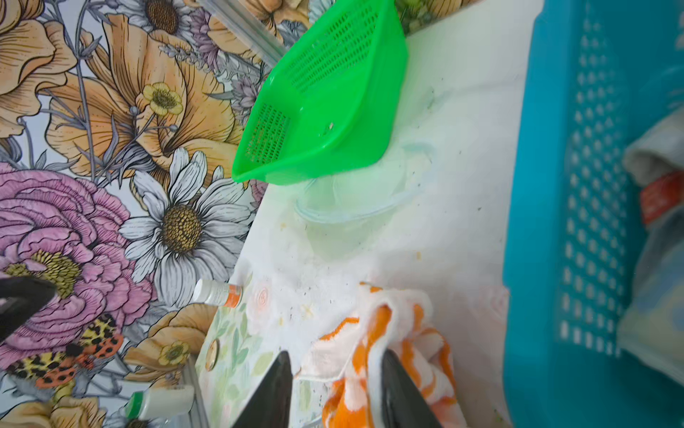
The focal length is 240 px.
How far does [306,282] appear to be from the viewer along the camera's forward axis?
0.36 metres

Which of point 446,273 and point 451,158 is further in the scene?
point 451,158

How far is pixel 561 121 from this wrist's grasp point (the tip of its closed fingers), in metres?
0.14

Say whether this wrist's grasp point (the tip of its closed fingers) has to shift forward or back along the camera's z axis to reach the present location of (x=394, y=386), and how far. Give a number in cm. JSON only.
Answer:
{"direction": "back", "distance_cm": 2.2}

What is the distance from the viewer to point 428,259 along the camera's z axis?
238 mm

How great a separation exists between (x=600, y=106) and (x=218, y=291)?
0.54 meters

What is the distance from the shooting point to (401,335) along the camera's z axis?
16.3cm

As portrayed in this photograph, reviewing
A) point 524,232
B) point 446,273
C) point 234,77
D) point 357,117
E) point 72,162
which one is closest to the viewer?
point 524,232

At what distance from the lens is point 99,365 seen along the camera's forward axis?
500 millimetres

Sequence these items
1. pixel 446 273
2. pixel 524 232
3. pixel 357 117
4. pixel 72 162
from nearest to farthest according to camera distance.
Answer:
pixel 524 232, pixel 446 273, pixel 357 117, pixel 72 162

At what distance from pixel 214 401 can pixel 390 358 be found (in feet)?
1.68

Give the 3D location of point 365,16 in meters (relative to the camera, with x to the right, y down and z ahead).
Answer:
(0.046, -0.300, 0.366)

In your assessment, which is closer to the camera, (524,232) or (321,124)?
(524,232)

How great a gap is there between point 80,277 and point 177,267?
157 mm

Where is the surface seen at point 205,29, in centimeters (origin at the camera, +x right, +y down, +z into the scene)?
(-27.6, -39.1, 50.8)

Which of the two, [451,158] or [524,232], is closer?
[524,232]

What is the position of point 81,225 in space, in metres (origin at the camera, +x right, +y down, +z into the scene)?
(-0.476, -0.003, 0.448)

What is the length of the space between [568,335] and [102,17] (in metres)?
0.71

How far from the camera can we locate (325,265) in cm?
34.7

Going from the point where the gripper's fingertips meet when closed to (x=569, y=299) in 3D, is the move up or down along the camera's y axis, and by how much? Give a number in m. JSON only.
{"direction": "up", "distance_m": 0.022}

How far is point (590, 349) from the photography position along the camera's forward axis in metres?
0.11

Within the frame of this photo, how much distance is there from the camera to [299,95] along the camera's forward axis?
21.85 inches

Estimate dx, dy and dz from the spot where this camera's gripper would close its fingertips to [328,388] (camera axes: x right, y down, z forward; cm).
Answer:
(-0.6, 12.2, 17.9)

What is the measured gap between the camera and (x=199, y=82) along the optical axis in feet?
1.70

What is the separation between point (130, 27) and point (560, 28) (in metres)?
0.64

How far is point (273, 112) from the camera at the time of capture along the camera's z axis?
558mm

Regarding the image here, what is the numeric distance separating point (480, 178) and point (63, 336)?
740 millimetres
